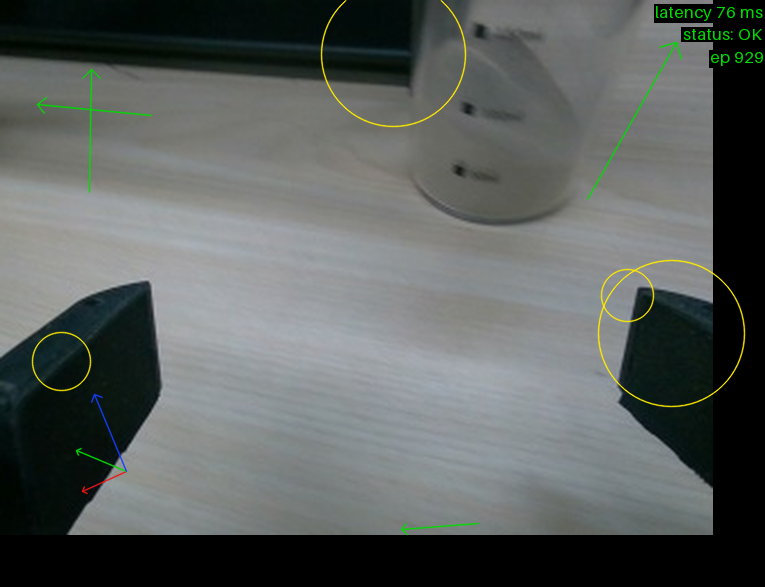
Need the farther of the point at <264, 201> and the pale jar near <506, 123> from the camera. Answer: the point at <264, 201>
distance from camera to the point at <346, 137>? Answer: around 197 millimetres
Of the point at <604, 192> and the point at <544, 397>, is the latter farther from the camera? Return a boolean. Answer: false
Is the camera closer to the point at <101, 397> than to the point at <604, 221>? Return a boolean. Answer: true
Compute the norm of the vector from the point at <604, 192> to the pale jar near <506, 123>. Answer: around 58 millimetres
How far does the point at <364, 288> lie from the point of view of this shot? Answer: around 147 millimetres
